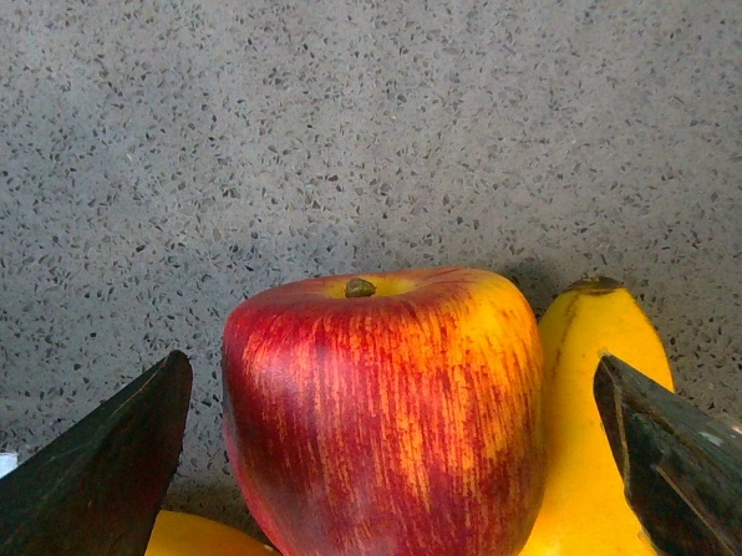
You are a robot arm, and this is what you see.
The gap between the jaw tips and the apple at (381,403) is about 0.9 in.
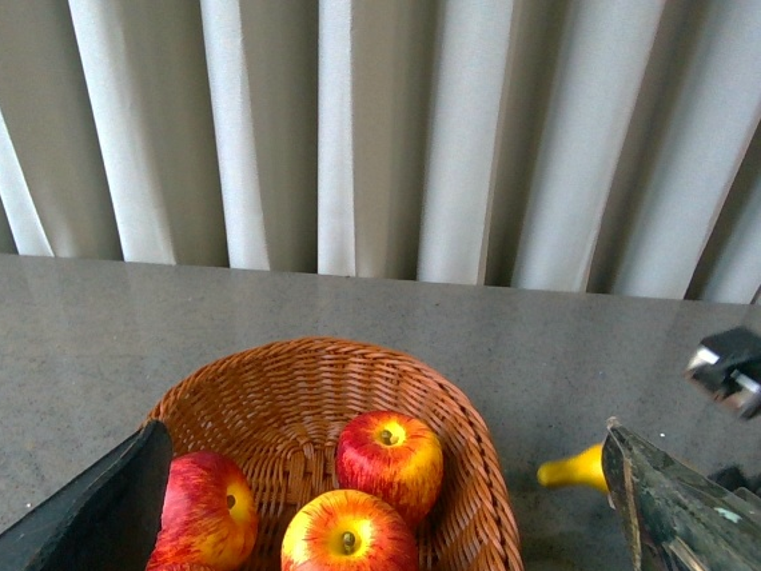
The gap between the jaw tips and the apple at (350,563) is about 7.3 in.
